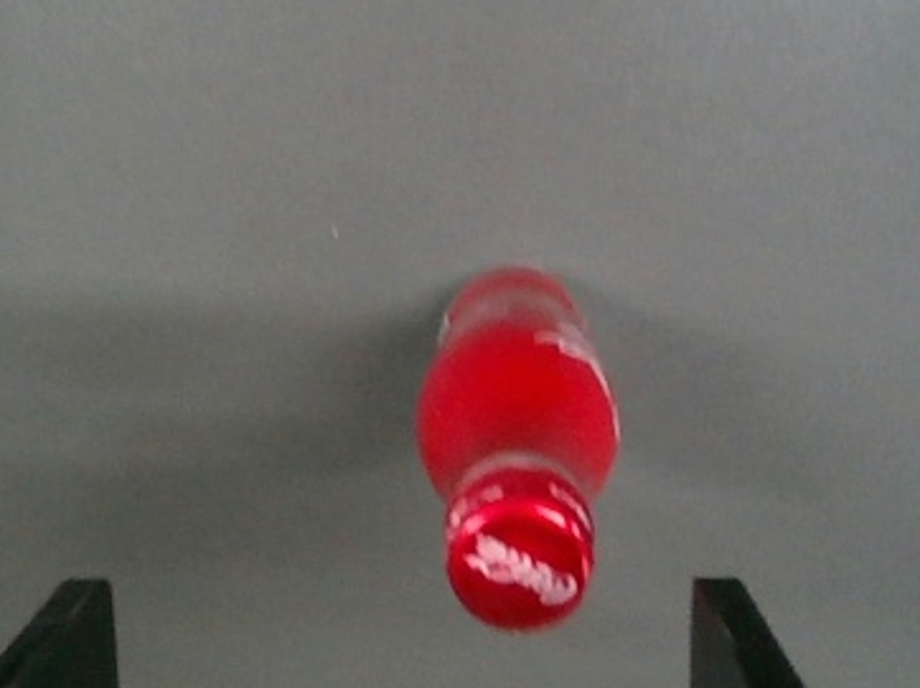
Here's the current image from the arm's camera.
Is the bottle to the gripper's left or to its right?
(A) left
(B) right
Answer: B
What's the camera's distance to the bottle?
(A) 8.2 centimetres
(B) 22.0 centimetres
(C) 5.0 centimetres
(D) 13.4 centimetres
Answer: B
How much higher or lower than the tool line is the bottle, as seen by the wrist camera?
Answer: Up: 1.1 centimetres
